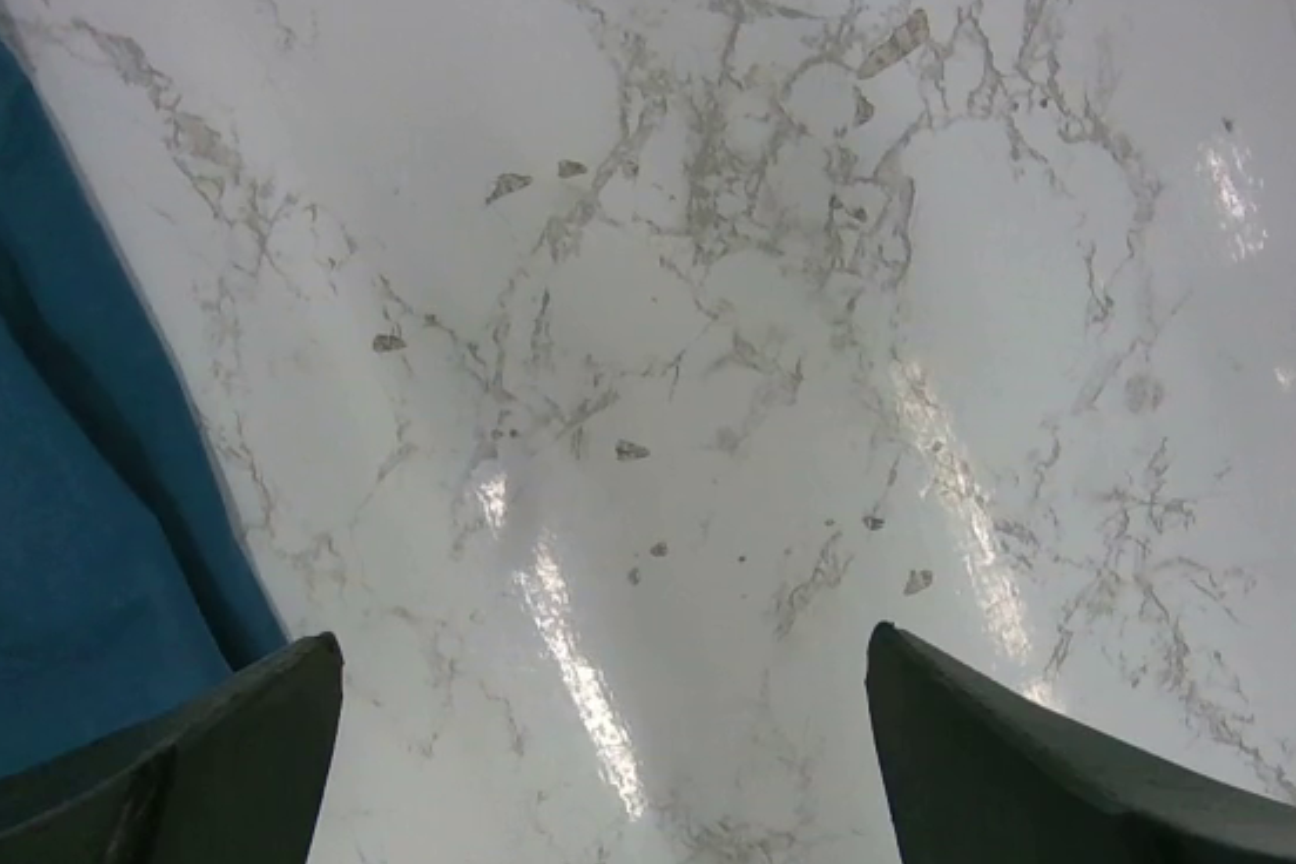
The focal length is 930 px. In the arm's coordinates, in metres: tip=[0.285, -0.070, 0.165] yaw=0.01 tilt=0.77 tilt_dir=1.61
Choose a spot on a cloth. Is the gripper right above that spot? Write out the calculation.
Cloth: at (50, 588)
Spot straight below the gripper: (622, 541)
Gap right in the image ≈ -0.176 m
Gap up in the image ≈ -0.010 m
Image right, in the arm's axes = (cos(yaw), sin(yaw)) = (cos(0.01), sin(0.01)) = (1.000, 0.010)
Image up, in the arm's axes = (-sin(yaw), cos(yaw)) = (-0.010, 1.000)
Move = gap right * image right + gap up * image up = -0.176 * (1.000, 0.010) + (-0.010) * (-0.010, 1.000) = (-0.176, -0.012) m
Target = tip + move = (0.285, -0.070) + (-0.176, -0.012) = (0.109, -0.082) m
Distance to move = sqrt((-0.176)^2 + (-0.012)^2) = 0.176 m
Lined up (within 0.02 m)? 0.176 >= 0.02, so no
